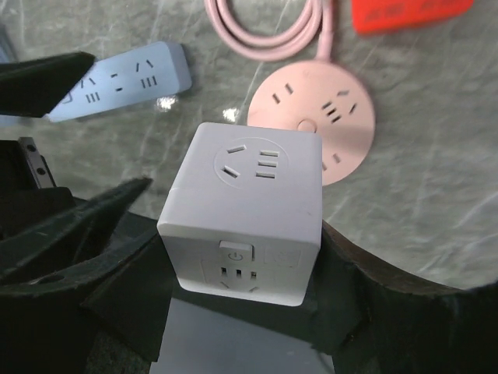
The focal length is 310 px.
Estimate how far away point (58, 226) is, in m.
0.171
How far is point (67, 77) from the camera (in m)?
0.203
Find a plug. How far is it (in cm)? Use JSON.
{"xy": [239, 225], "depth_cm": 10.7}
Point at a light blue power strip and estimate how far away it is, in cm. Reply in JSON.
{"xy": [151, 72], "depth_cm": 26.6}
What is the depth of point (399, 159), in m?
0.256
